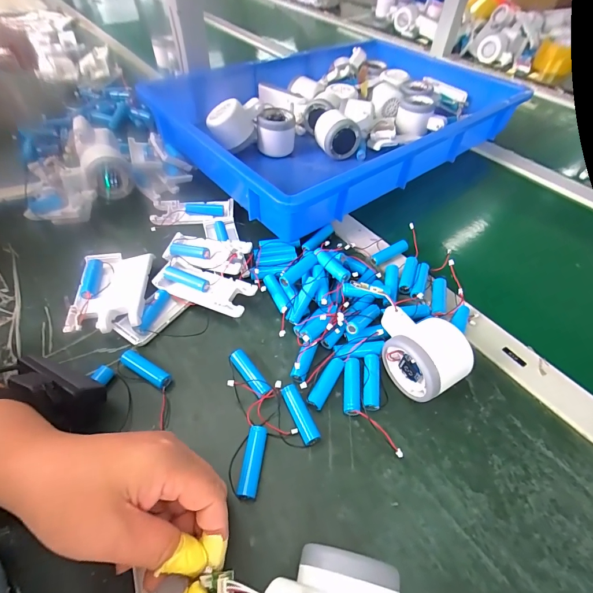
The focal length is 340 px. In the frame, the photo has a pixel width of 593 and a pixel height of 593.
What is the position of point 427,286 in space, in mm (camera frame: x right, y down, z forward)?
(148, -11, 379)

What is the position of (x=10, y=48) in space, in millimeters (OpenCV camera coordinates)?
(-547, -474, 643)

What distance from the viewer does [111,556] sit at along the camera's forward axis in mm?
174

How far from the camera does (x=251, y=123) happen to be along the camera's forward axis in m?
0.492

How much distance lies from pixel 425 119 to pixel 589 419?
481mm

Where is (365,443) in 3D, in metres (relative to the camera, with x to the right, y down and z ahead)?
(0.058, 0.122, 0.280)

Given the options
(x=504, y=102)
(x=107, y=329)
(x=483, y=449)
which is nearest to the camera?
(x=483, y=449)

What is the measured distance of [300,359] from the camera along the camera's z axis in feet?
0.996

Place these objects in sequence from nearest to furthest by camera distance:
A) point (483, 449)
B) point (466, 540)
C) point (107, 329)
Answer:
point (466, 540) → point (483, 449) → point (107, 329)

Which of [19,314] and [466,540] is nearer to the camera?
[466,540]

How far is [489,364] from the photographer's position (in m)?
0.327

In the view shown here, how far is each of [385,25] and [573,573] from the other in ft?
4.314

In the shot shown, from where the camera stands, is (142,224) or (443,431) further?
(142,224)

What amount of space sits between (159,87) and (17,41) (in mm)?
372

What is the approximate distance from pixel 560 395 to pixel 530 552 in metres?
0.136

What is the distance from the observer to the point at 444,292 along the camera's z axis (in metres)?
0.369

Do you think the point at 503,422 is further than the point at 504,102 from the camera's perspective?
No

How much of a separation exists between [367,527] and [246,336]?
18.9 cm

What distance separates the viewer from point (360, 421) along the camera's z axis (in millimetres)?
292

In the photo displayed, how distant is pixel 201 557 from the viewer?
19.9 centimetres

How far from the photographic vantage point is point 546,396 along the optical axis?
307mm

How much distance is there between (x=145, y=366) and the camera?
0.307 m

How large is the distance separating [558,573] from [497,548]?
39 mm
